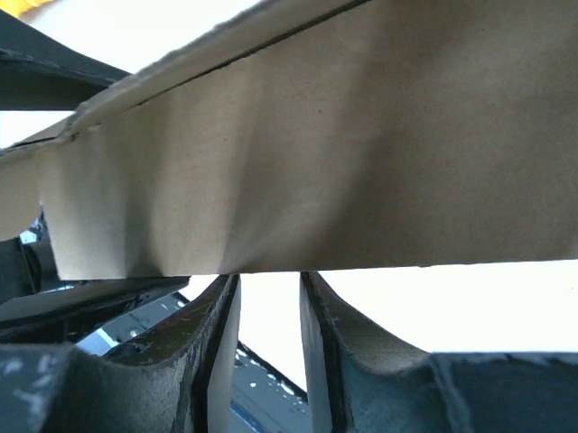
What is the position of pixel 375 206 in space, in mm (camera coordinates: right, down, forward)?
(18, -2, 81)

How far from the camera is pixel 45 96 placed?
12.6 centimetres

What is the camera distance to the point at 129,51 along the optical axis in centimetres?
40.3

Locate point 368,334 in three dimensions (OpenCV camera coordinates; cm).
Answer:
(1.7, 2.5, 8.4)

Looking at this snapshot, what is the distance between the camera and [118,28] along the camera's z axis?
0.407 meters

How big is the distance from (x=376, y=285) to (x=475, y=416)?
0.271m

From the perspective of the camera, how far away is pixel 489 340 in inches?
10.14

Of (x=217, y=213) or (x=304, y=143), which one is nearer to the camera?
(x=304, y=143)

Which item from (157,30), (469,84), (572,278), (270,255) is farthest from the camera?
(157,30)

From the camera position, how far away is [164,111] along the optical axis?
0.107 meters

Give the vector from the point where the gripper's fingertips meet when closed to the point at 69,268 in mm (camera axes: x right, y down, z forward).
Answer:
(-85, 1, 13)

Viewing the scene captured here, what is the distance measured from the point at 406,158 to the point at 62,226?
0.141 m

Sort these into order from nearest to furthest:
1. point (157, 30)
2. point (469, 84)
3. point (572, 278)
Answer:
point (469, 84)
point (572, 278)
point (157, 30)

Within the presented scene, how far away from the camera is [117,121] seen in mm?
119

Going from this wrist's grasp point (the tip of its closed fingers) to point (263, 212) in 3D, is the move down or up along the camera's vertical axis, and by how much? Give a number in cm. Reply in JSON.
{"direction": "up", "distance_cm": 2.2}

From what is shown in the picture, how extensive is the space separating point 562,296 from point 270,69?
0.772 ft

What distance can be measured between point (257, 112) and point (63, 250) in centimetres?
11.8

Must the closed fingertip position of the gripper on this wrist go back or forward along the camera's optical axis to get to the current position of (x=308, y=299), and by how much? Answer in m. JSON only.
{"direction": "back", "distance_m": 0.037}

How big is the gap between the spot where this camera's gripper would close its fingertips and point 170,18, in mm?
321

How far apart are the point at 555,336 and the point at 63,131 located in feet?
0.921

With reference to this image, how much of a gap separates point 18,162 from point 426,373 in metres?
0.171

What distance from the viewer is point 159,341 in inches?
3.05

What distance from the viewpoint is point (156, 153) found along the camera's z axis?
0.371 ft

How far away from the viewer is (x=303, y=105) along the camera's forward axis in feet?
0.272

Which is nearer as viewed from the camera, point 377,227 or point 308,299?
point 377,227

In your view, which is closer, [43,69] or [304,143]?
[304,143]

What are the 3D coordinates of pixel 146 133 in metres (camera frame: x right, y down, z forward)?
(-0.042, -0.024, 0.113)
